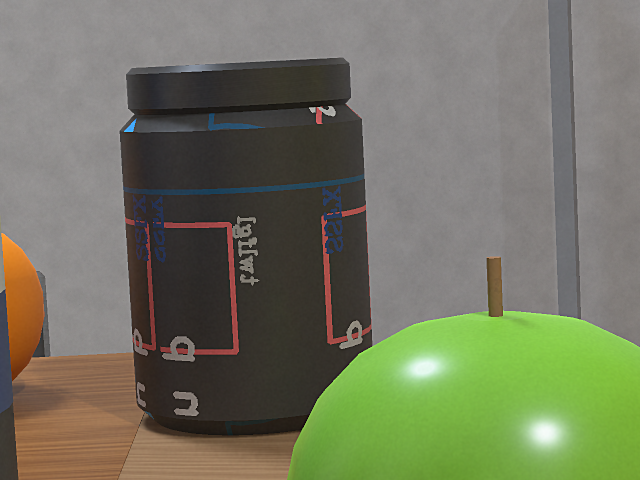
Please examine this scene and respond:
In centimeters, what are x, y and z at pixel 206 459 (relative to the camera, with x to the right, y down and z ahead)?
(-3.4, 6.5, 49.3)

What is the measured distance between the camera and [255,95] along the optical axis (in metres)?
0.51

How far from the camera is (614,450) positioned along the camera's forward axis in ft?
0.85

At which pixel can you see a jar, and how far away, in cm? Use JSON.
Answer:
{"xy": [244, 241], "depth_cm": 50.8}

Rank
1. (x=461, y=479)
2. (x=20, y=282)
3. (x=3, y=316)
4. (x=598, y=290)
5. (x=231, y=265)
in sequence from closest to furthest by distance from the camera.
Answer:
(x=461, y=479)
(x=3, y=316)
(x=231, y=265)
(x=20, y=282)
(x=598, y=290)

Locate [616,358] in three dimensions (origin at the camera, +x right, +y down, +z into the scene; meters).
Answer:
(0.049, 0.020, 0.274)

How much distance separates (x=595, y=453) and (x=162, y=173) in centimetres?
27.6

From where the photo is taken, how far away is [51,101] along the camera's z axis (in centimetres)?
382.4

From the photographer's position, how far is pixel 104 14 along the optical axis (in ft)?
12.58

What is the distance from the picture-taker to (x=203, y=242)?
1.672 feet

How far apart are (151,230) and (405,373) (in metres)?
0.26

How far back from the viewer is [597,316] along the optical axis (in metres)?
4.21

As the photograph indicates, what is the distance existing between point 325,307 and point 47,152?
3381 mm

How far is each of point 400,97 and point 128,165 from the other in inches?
138.80

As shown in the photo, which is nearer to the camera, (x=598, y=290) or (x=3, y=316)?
(x=3, y=316)

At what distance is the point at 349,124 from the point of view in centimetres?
52.5

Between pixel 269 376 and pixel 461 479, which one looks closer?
pixel 461 479

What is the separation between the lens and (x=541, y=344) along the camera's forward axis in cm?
27.2
